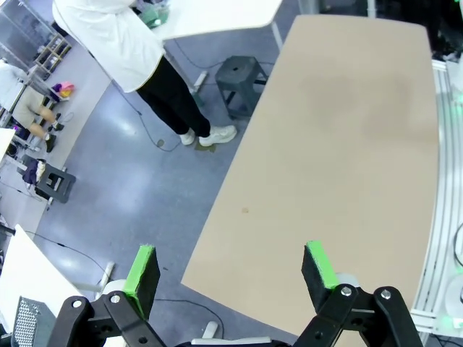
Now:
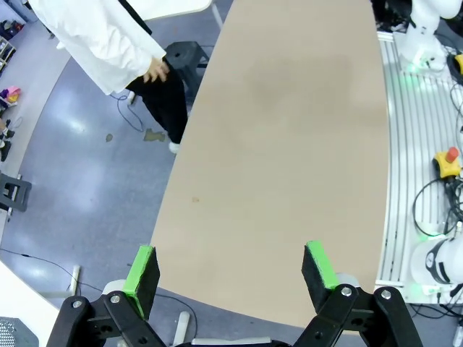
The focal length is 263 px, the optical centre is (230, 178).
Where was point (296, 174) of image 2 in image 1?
[347, 195]
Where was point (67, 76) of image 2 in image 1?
hidden
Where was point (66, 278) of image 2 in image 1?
[98, 273]
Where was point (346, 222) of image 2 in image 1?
[391, 247]
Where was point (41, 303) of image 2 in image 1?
[72, 291]
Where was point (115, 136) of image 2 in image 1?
[166, 142]
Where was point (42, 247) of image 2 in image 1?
[78, 240]
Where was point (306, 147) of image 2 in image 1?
[358, 169]
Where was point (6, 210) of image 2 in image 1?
[47, 199]
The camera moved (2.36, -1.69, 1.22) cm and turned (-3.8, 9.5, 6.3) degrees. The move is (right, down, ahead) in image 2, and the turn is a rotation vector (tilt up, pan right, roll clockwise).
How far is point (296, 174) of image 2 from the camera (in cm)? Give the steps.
In image 1: (347, 195)
Lens distortion: too large to triangulate
Depth ≈ 65.9 cm
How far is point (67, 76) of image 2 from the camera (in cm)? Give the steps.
In image 1: hidden, so can't triangulate
Depth ≈ 278.8 cm
